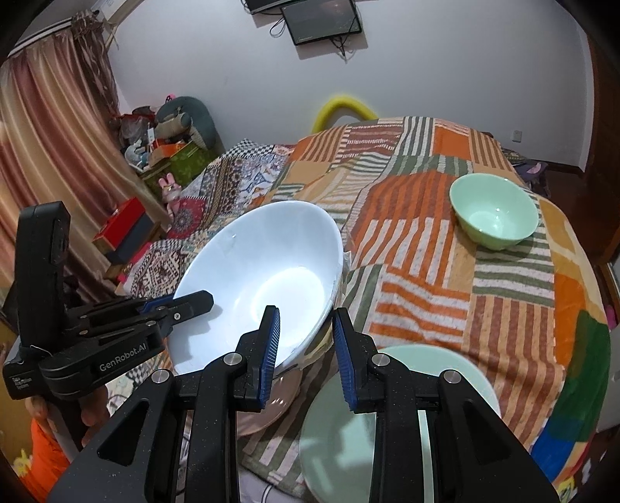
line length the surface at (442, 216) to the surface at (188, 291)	337 mm
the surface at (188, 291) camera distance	182 mm
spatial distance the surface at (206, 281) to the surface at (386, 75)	1494 mm
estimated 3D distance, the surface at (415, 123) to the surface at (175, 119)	1516 mm
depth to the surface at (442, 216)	306 mm
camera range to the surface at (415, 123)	606 mm
